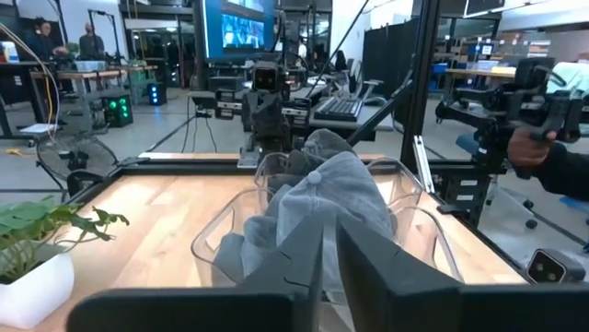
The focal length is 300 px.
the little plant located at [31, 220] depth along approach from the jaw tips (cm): 16.4
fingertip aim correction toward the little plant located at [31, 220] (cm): 27.8 left and 9.5 down
